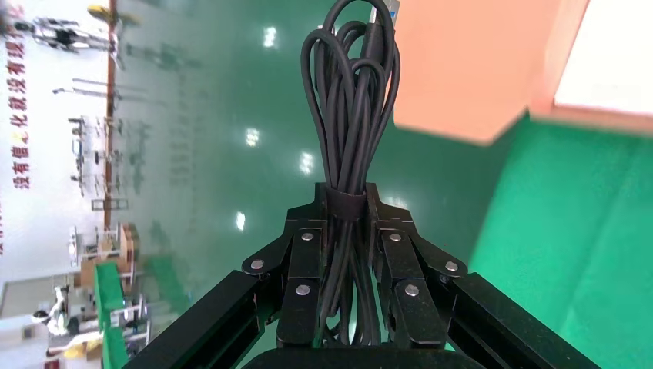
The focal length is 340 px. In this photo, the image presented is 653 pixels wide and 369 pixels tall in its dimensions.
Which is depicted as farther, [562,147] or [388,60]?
[562,147]

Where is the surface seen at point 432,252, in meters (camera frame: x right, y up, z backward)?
(0.036, -0.022, -0.116)

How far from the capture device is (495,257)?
1.367 feet

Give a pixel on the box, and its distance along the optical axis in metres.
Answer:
(469, 69), 0.408 metres

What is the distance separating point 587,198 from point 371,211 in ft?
1.053

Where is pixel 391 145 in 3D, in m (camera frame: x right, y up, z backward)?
(0.101, 0.068, -0.530)

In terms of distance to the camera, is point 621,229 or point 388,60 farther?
point 621,229

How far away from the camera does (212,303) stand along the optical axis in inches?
3.59

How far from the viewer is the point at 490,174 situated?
1.361 feet

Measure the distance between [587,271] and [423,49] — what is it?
1.071 feet

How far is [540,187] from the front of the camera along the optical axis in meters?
0.374

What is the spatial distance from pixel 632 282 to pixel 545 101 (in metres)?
0.198

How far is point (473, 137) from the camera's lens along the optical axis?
41.7 cm

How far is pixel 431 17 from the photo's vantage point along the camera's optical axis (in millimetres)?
439

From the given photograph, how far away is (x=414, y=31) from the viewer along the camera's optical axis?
0.458 metres

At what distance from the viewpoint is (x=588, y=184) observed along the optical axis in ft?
1.119

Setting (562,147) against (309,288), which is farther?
(562,147)

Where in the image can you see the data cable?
(349, 146)

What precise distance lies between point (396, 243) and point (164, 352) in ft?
0.252
